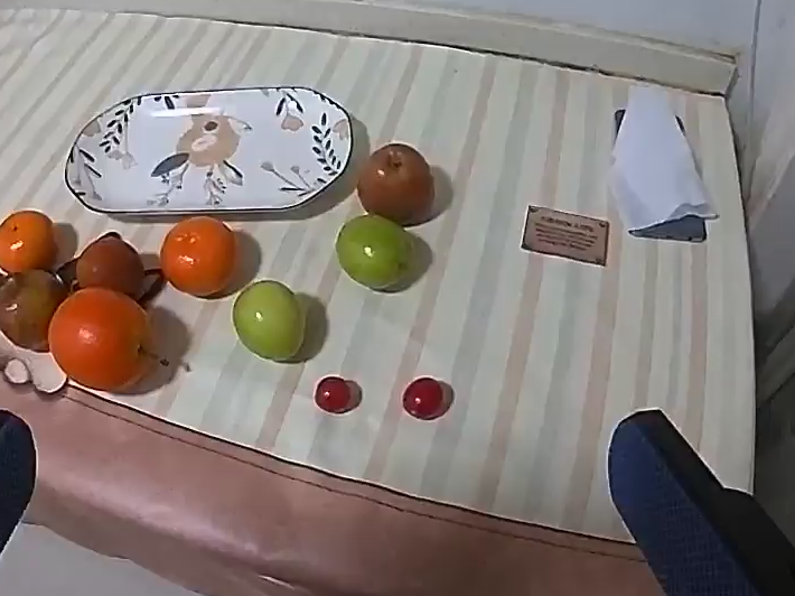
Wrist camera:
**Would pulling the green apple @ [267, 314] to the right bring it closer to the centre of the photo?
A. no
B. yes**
B

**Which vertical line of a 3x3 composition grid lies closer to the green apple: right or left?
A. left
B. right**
A

